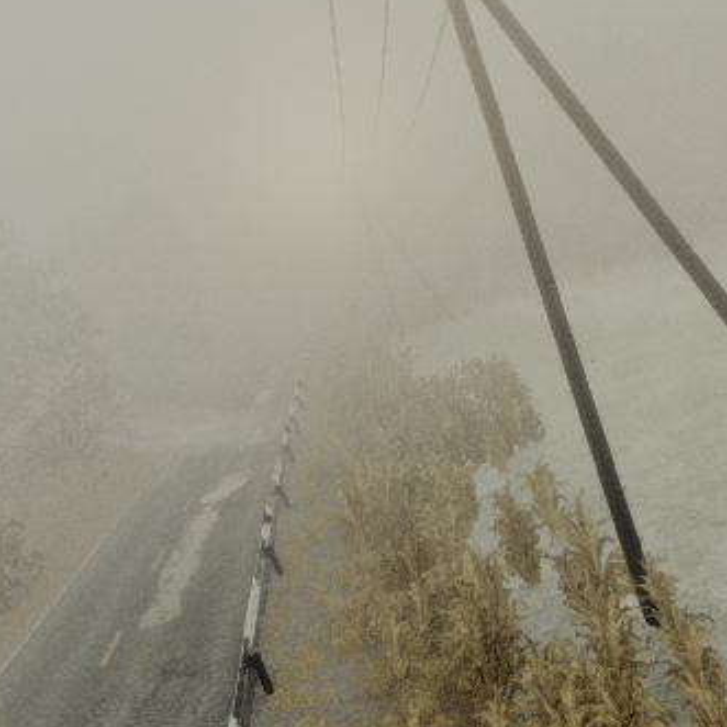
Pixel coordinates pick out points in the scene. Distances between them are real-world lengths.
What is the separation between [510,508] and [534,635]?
9.44 feet

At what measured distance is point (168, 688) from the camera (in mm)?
13669

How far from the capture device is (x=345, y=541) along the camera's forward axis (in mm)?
18454

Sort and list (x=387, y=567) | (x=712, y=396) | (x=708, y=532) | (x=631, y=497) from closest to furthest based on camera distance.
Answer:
1. (x=708, y=532)
2. (x=387, y=567)
3. (x=631, y=497)
4. (x=712, y=396)

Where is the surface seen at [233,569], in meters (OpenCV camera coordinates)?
(-3.55, 5.55, 18.59)

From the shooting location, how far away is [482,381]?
27767mm

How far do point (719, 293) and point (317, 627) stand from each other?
9.61 m

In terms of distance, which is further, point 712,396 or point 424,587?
point 712,396

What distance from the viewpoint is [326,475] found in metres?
24.7

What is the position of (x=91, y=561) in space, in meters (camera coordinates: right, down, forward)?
(-9.71, 7.03, 24.02)

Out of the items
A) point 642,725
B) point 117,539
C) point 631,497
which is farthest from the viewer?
point 117,539

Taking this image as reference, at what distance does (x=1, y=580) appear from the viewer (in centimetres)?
2216

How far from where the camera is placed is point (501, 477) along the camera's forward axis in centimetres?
2008

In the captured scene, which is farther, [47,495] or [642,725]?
[47,495]

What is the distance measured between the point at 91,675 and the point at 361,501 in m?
7.24

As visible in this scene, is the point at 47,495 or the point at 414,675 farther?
the point at 47,495
